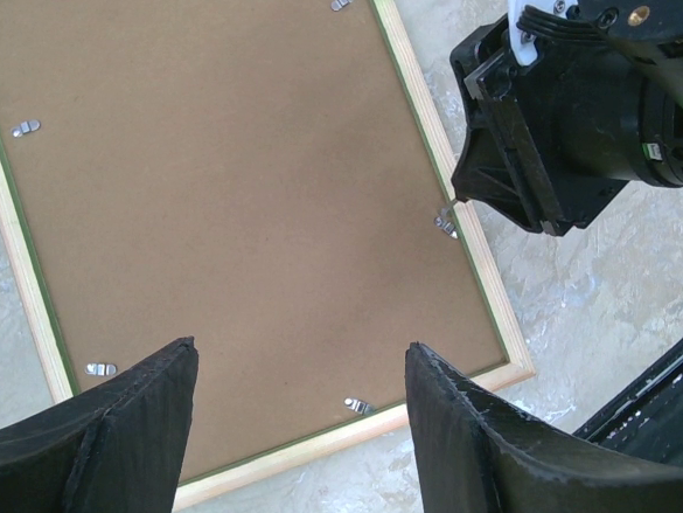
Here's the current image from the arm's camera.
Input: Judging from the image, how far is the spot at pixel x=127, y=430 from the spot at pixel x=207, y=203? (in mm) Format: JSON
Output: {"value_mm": 300}
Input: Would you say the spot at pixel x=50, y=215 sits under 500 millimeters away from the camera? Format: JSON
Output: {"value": true}
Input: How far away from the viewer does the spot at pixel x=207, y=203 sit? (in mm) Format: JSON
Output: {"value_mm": 376}
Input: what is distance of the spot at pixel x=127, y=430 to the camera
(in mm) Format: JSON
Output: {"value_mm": 91}
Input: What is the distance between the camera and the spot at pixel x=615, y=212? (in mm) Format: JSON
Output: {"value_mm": 407}
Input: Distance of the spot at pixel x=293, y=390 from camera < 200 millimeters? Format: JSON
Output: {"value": false}
